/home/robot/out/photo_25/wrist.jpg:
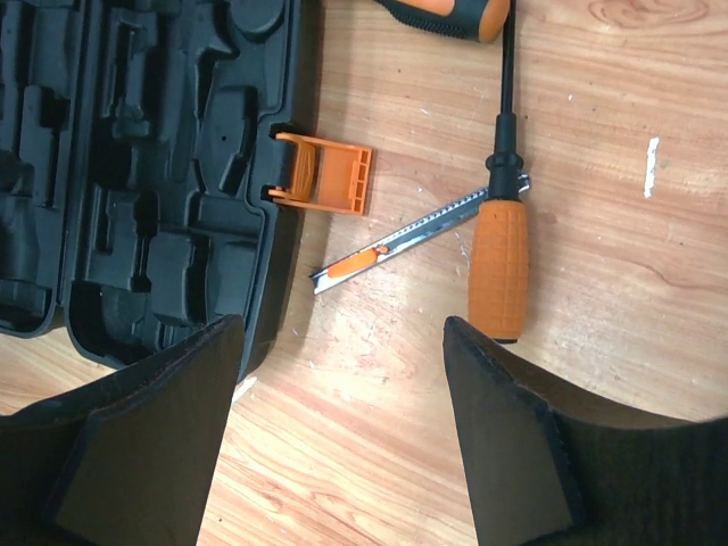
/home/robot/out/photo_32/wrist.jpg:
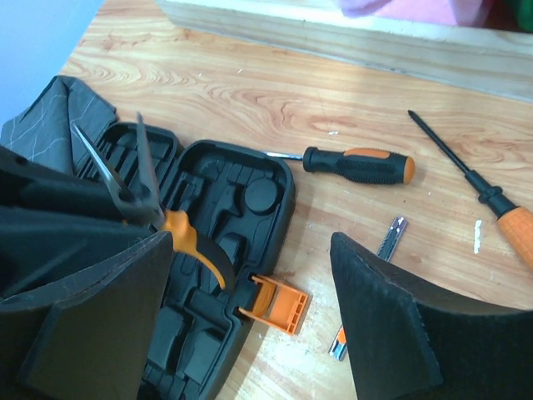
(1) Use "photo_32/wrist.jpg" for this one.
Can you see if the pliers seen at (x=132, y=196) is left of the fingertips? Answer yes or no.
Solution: yes
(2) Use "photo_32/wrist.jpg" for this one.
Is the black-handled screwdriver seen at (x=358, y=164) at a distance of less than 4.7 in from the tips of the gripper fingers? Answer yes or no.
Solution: no
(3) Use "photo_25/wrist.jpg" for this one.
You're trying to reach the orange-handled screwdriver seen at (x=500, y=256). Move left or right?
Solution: Easy: right.
